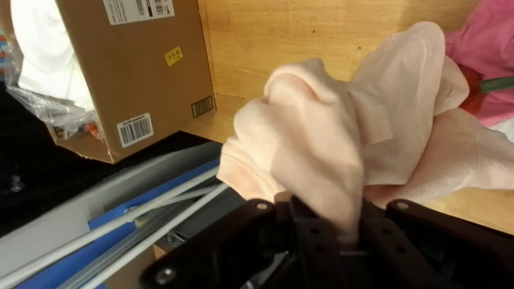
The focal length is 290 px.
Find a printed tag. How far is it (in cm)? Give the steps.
Position in the image: (134, 129)
Edge pixels: (119, 136), (151, 124)
Span in the image = √((151 - 119)² + (136 - 124)²) = 34 px
Actual span ≈ 7.2 cm
Depth = focal length × actual span / span in the image = 290 × 7.2 / 34 = 61.4 cm
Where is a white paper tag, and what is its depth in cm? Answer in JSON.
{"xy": [127, 11], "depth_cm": 54.2}
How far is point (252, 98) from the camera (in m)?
0.718
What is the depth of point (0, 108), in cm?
103.4
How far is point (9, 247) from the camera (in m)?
1.092
